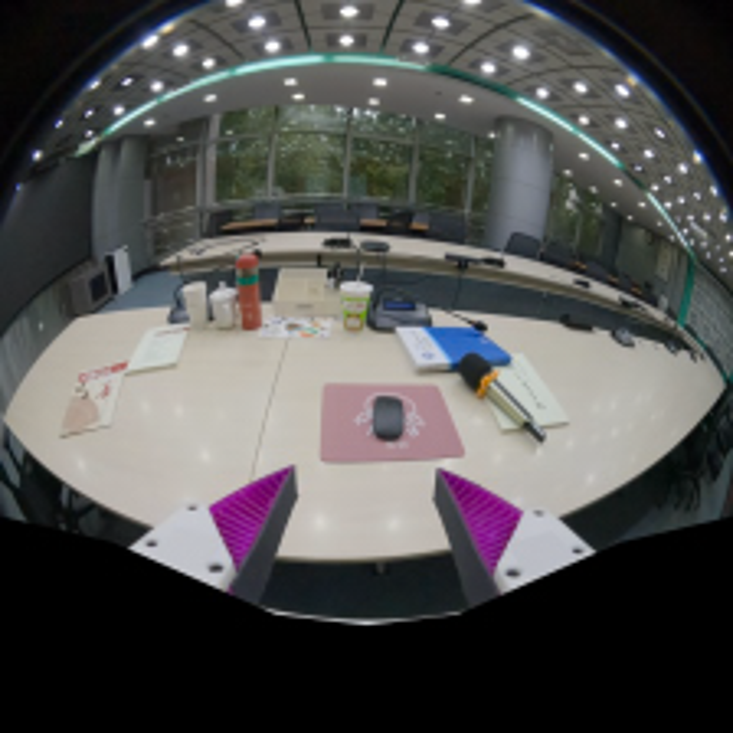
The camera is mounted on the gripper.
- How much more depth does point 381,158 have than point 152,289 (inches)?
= 42.0
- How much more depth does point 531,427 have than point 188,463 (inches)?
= 4.0
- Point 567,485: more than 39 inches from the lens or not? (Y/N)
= N
